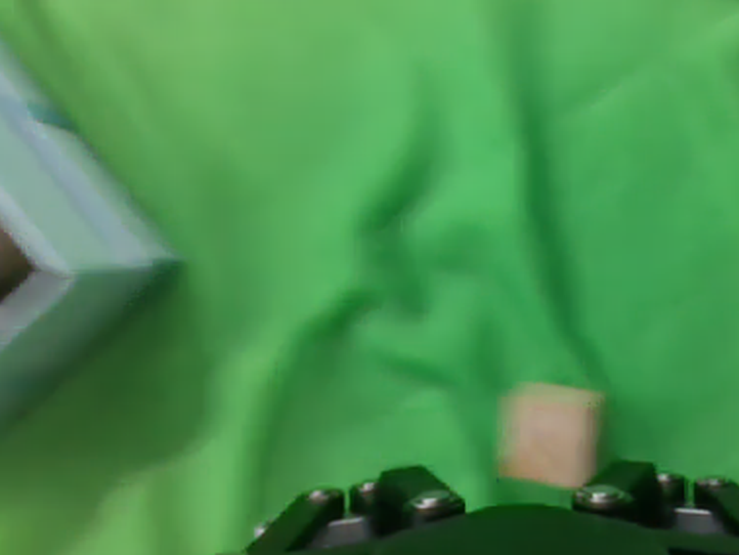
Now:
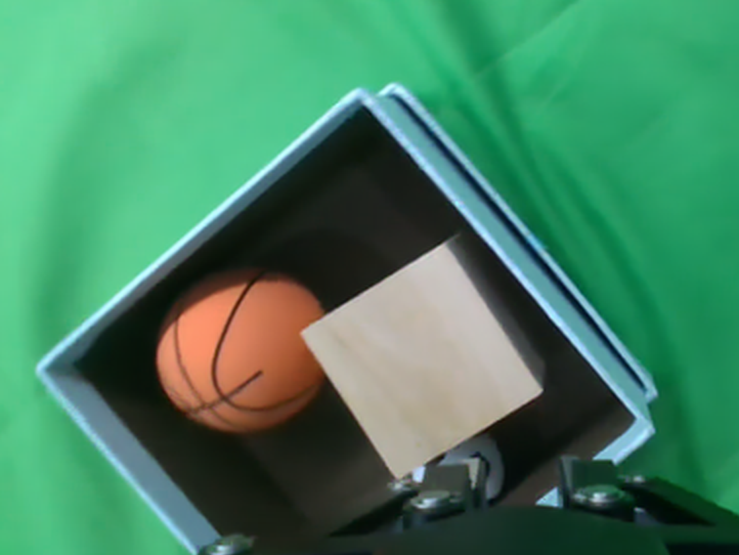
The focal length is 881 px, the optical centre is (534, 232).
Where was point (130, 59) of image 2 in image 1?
out of view
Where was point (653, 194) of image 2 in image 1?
[169, 72]
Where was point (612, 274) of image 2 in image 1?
[129, 151]
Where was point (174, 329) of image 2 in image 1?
out of view
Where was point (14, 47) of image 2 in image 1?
out of view
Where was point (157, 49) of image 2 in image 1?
out of view
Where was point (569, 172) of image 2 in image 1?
[88, 49]
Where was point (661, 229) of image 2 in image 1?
[176, 107]
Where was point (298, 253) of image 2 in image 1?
out of view
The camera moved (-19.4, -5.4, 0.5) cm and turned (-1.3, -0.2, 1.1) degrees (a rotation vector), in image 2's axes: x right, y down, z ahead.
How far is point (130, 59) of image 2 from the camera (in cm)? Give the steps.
Same point in image 1: out of view, so can't triangulate
Estimated depth: about 36.1 cm
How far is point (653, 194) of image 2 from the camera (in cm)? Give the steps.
Same point in image 1: (169, 72)
Lens distortion: small
Corrected for the turn = (169, 72) rotated by (1.3, 0.2, -1.1) degrees = (168, 59)
Disparity in x = 168 - 653 = -485 px
Pixels from centre = 168 - 534 = -366 px
Depth = (focal length * move right - pixels from centre * move ahead) / disparity = (881 * (-19.4) - (-366) * 0.5) / (-485) = (-17091.4 - (-183)) / (-485) = -16908.4 / (-485) = 34.9 cm
